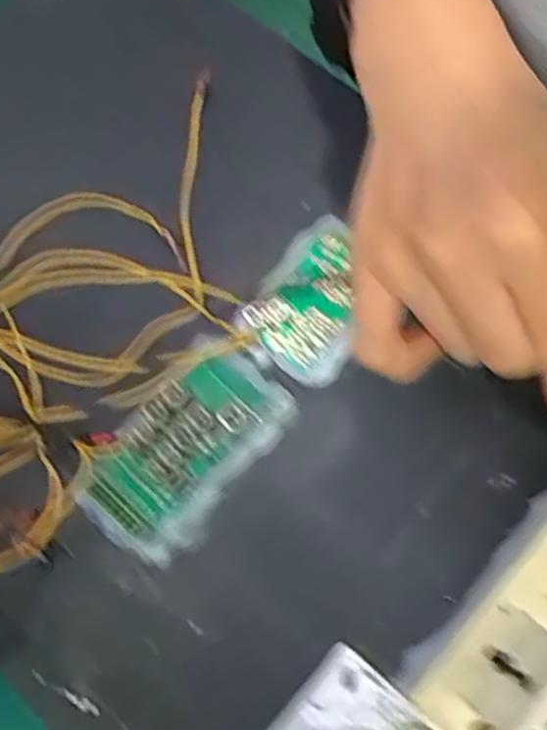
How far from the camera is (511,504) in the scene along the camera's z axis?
0.293 m

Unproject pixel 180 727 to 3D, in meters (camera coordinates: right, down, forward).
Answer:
(-0.036, 0.145, 0.312)

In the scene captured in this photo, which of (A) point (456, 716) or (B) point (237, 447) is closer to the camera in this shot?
(A) point (456, 716)

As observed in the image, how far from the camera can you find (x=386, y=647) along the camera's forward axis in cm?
29.5

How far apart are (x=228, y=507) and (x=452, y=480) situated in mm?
94

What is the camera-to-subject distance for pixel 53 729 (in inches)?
12.67

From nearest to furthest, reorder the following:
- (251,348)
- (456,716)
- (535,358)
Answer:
(535,358) → (456,716) → (251,348)

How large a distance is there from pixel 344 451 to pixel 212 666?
3.99 inches

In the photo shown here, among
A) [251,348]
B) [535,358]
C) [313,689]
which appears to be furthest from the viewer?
[251,348]

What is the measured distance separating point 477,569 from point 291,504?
0.080m

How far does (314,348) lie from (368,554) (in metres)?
0.089

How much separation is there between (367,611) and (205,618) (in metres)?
0.067

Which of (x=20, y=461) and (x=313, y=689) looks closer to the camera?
(x=313, y=689)

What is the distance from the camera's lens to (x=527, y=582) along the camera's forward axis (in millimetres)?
261

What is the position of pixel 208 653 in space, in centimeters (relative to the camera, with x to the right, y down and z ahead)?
(-2.5, 11.7, 31.5)

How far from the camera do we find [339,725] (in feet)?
0.954

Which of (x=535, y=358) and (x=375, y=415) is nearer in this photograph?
(x=535, y=358)

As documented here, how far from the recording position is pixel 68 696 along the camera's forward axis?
1.062 ft

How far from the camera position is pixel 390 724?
11.18 inches

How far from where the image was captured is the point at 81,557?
0.336 meters

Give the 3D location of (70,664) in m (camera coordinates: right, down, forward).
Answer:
(-0.082, 0.123, 0.326)

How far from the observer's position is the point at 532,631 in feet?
0.843

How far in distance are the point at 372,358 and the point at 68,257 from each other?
0.152 m
